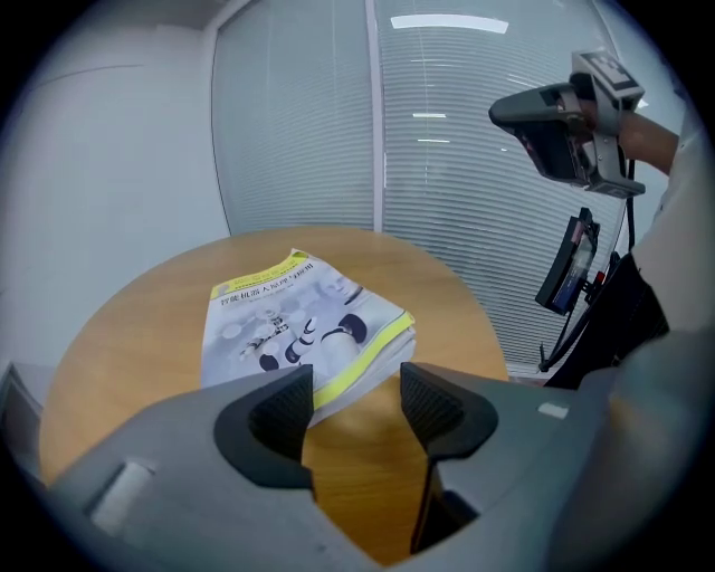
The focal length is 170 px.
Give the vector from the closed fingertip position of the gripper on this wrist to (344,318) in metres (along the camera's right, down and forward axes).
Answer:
(-0.021, -0.014, 0.082)

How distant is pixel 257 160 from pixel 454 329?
1.089 metres

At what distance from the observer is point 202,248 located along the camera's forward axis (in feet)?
1.794

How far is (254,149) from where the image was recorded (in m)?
0.670

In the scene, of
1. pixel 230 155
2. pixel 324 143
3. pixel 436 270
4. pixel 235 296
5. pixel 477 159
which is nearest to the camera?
pixel 235 296

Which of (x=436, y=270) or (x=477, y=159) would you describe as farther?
(x=477, y=159)

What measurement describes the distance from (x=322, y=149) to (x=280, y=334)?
75.1cm

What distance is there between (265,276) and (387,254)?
0.263 meters

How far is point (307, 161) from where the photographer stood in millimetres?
634

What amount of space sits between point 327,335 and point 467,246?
648 millimetres

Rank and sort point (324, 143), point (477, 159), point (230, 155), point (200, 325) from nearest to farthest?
point (200, 325) → point (477, 159) → point (324, 143) → point (230, 155)

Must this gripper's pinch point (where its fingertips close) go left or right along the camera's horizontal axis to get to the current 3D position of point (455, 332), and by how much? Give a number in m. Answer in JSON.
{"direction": "right", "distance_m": 0.105}

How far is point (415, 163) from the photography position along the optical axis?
50.8cm

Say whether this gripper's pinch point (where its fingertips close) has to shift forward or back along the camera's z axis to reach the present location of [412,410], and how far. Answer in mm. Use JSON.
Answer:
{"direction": "back", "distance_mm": 33}

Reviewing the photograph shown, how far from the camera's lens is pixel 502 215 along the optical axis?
18.49 inches

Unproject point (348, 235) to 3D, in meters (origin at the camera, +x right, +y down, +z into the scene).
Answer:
(-0.025, -0.162, 0.539)

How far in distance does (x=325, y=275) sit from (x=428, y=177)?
1.764 ft

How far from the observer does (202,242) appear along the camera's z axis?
3.049 feet

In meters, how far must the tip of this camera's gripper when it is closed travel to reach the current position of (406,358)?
0.058

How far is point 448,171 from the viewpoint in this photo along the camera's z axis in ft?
1.570

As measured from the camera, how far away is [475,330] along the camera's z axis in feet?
0.560

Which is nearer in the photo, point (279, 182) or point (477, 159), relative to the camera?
point (477, 159)

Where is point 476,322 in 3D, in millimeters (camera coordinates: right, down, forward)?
(151, 47, 182)

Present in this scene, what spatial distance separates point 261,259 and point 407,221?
0.530 m

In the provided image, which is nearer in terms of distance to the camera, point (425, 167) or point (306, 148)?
point (425, 167)

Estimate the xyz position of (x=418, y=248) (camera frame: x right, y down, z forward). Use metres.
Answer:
(0.164, -0.095, 0.422)

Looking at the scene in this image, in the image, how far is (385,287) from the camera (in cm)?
25.8
